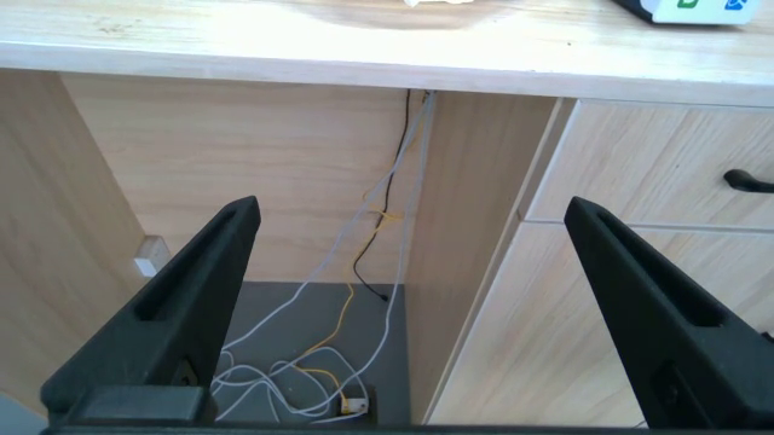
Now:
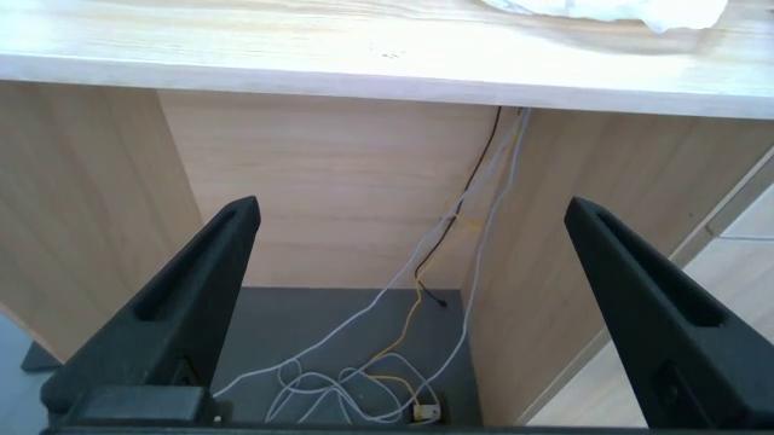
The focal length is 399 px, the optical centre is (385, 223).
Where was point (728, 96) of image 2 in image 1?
[469, 70]
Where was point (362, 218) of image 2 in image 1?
[290, 210]
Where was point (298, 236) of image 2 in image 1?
hidden
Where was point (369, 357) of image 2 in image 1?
[303, 350]
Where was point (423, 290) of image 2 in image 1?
[361, 284]
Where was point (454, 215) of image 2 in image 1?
[383, 208]
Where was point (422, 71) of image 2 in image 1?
[144, 47]
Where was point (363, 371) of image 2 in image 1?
[295, 364]
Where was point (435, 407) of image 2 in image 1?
[364, 401]
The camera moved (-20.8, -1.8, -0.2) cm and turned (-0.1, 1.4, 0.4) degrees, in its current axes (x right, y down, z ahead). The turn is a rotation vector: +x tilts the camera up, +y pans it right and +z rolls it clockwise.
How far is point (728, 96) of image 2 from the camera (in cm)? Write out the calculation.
Match in image 1: (469, 70)
Lens distortion: small
Without the rotation = (469, 70) rotated by (0.1, -1.4, -0.4) degrees = (458, 69)
Shift in x = 458 − 728 = -270 px
Pixels from centre = 458 − 385 = 73 px
Depth = (focal length × move right − pixels from centre × move ahead) / shift = (399 × (-20.8) − 73 × (-0.2)) / (-270) = (-8299.2 − (-14.6)) / (-270) = -8284.6 / (-270) = 30.7 cm
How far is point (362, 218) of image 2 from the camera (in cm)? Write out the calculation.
Match in image 1: (290, 210)
Lens distortion: small
Without the rotation = (290, 210) rotated by (0.1, -1.4, -0.4) degrees = (280, 210)
Shift in x = 280 − 362 = -82 px
Pixels from centre = 280 − 385 = -105 px
Depth = (focal length × move right − pixels from centre × move ahead) / shift = (399 × (-20.8) − (-105) × (-0.2)) / (-82) = (-8299.2 − 21) / (-82) = -8320.2 / (-82) = 101.5 cm
